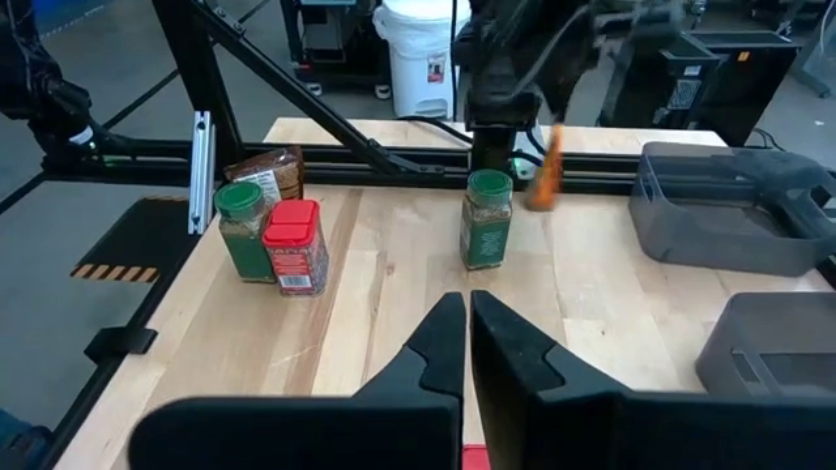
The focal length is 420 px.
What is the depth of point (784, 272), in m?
0.467
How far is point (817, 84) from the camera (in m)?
2.820
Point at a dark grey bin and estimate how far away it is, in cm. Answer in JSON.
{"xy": [767, 338], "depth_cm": 37.8}
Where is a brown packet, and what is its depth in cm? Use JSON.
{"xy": [274, 169], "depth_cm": 43.7}
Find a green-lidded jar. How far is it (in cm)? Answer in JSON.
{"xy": [486, 206], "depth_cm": 41.5}
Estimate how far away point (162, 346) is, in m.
0.403
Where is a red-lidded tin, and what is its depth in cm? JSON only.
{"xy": [291, 239], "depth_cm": 39.6}
